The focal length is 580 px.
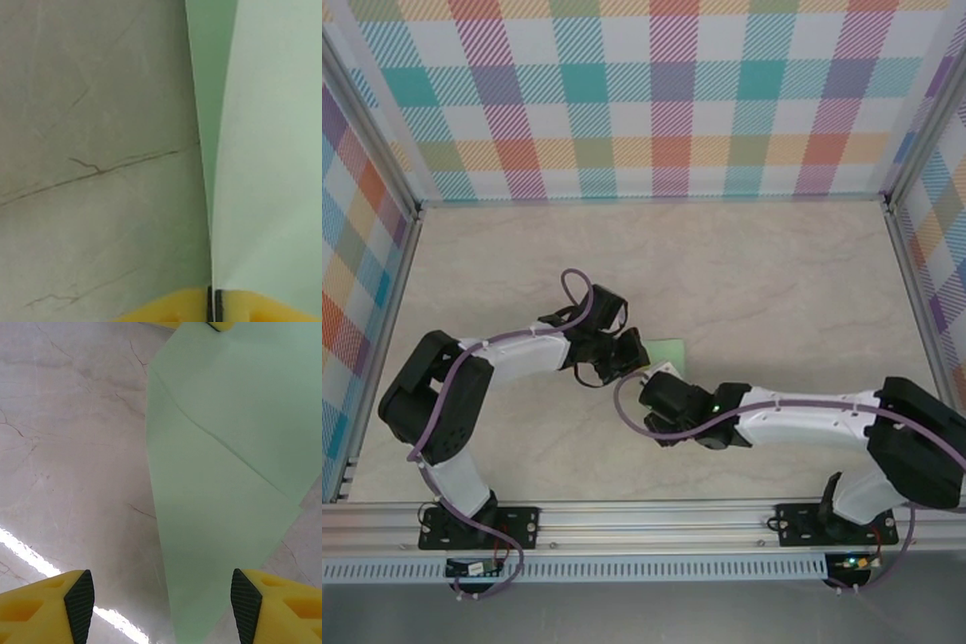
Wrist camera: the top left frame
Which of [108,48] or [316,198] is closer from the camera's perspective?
[108,48]

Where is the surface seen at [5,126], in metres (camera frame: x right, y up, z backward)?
(-0.026, 0.006, -0.100)

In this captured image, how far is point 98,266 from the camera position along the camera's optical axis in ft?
0.413

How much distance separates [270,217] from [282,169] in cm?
1.1

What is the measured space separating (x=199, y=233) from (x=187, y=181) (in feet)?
0.053

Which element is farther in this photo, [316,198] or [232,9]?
[316,198]

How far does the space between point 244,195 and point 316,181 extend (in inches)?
0.71

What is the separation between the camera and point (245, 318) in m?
0.081

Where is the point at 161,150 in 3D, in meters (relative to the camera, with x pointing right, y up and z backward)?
(0.000, 0.002, -0.122)

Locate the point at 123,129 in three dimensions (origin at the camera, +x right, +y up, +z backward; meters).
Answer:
(-0.007, 0.006, -0.114)

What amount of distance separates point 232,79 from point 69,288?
55 millimetres

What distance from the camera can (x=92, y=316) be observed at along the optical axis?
0.132 m

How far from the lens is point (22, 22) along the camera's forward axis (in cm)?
9.4

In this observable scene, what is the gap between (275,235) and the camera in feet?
0.408

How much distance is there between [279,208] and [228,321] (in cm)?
4.6

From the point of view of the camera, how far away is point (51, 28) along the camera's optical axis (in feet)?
0.317

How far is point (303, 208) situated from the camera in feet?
0.408

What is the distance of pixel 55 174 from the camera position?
110 mm

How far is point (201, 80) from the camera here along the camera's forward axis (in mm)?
110
